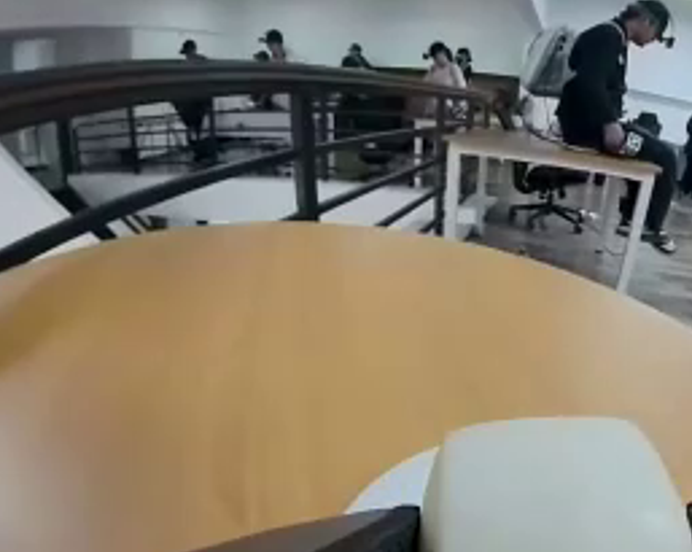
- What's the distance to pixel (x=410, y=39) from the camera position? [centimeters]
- Around 582.1 cm.
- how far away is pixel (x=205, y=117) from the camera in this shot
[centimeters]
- About 493.4 cm from the camera.
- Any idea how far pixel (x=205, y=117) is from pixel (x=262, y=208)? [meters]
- My estimate is 1.603 m.
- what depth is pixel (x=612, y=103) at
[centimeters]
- Roughly 156.4 cm.
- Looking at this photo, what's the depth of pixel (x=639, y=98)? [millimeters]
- 4604 mm.
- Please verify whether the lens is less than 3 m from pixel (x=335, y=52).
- no
